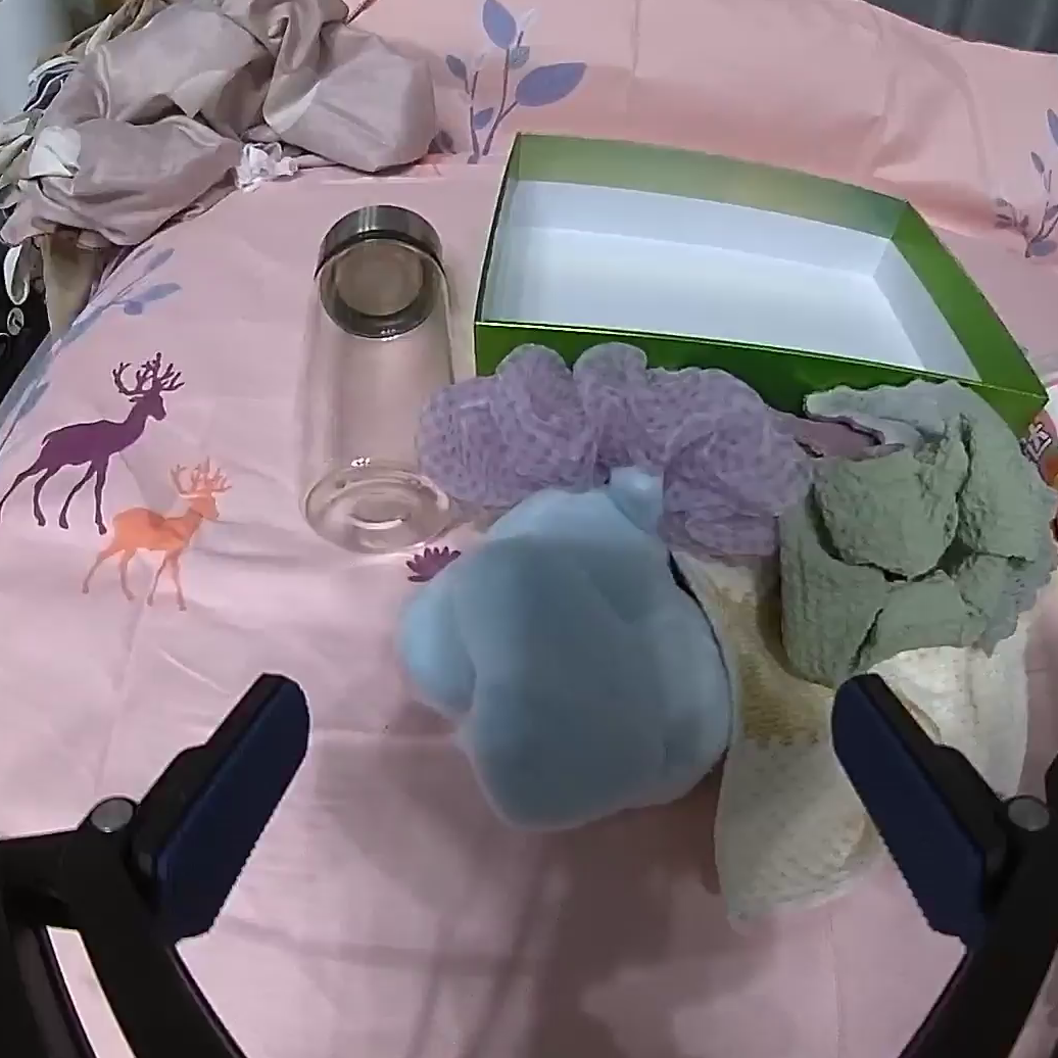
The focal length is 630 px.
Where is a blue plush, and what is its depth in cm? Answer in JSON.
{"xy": [577, 671], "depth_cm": 13.4}
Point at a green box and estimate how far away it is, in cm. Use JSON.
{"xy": [799, 284], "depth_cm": 37.5}
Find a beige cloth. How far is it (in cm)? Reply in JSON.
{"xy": [146, 127], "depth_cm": 30.1}
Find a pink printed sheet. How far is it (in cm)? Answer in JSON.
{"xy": [447, 984], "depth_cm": 14.1}
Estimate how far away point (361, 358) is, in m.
0.291
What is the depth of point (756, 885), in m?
0.151
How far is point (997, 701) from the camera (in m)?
0.182
